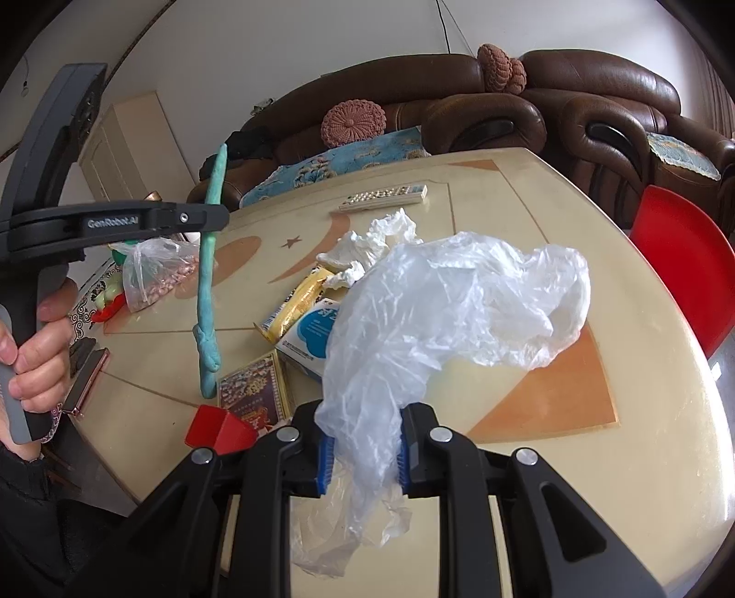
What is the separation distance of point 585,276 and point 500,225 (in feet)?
0.736

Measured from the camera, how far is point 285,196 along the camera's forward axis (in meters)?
0.711

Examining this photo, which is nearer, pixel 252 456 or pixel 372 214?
pixel 252 456

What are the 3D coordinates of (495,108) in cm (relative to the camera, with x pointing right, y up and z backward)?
(46.3, 71.3, -72.6)

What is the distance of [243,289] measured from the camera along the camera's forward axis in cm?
36.0

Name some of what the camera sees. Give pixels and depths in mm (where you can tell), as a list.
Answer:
- phone [87, 382]
- colourful card box [255, 391]: 184 mm
- clear plastic bag [441, 313]
- small red box [218, 428]: 131 mm
- yellow wrapper [299, 304]: 245 mm

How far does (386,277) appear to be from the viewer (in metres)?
0.097

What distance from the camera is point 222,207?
0.166 metres

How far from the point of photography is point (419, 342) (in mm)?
87

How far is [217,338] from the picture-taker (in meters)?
0.290

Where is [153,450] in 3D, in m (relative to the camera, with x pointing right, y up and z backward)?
(-0.201, -0.133, -0.189)

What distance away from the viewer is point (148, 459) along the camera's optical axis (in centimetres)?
18.1

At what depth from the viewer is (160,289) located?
470 mm

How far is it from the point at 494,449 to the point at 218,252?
1.948 feet

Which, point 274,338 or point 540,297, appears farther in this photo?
point 274,338

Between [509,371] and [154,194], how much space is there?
823 mm

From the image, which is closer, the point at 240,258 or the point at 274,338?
the point at 274,338

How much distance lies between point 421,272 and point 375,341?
0.030 meters
